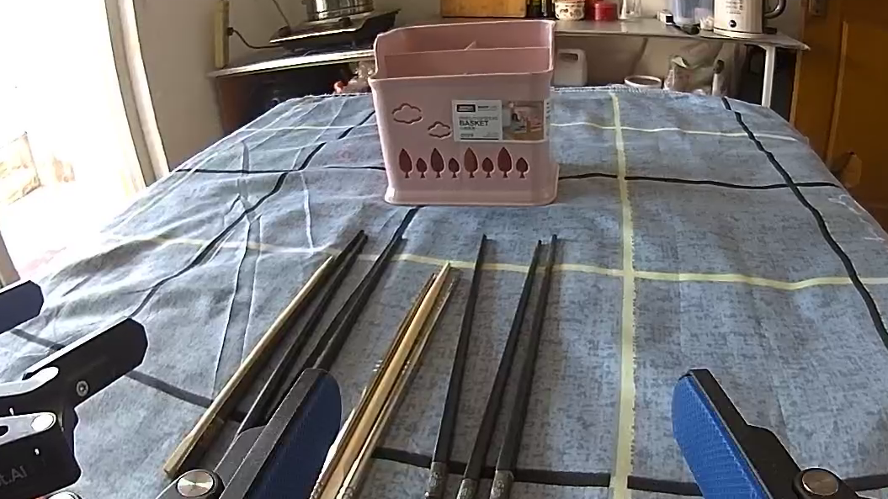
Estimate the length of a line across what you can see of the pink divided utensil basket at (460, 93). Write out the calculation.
True size ≈ 13.8 cm
Opposite edges: (376, 116), (548, 111)
Apparent size = sqrt((548 - 376)^2 + (116 - 111)^2) = 172 px
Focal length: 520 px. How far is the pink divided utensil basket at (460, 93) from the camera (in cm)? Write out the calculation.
Distance = focal length * true size / apparent size = 520 * 13.8 / 172 = 41.7 cm
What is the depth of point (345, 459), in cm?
21.0
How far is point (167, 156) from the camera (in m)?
1.389
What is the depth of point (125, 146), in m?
1.319
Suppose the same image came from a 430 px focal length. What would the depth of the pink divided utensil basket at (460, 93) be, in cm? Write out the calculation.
Distance = focal length * true size / apparent size = 430 * 13.8 / 172 = 34.5 cm
